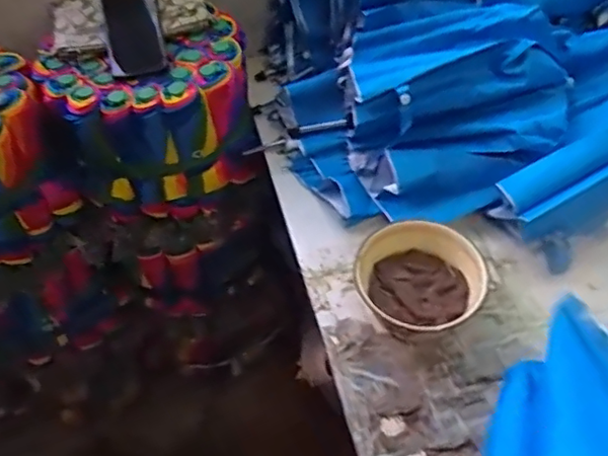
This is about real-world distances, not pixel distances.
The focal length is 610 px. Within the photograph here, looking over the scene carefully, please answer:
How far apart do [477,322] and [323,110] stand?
1.247 feet

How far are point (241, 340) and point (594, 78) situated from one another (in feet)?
2.777

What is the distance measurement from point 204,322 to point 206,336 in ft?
0.164

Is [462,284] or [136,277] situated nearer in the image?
[462,284]

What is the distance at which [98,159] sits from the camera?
2.881ft

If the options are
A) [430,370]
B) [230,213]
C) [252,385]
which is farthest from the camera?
[252,385]

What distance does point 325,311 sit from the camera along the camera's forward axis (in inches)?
28.94

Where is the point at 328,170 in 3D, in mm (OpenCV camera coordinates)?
(36, -83, 877)

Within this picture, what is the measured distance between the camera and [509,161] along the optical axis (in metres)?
0.767

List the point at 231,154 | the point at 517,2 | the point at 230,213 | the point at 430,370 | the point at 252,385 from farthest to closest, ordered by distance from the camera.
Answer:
the point at 252,385
the point at 230,213
the point at 231,154
the point at 517,2
the point at 430,370

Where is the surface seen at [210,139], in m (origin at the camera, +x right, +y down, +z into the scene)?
(-0.134, -0.127, 0.870)

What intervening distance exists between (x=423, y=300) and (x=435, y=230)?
8.7 centimetres

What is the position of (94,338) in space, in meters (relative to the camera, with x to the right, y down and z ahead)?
(-0.412, 0.218, 1.195)

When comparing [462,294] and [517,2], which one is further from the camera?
[517,2]

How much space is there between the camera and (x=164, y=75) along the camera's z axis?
32.92 inches

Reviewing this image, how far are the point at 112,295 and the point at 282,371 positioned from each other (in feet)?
1.627

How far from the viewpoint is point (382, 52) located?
2.773 feet

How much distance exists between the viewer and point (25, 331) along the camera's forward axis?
108.7 cm

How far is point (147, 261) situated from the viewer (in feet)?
3.472

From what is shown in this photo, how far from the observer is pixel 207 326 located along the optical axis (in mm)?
1231

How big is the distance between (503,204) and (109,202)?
1.918 feet

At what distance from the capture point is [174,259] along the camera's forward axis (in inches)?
41.52
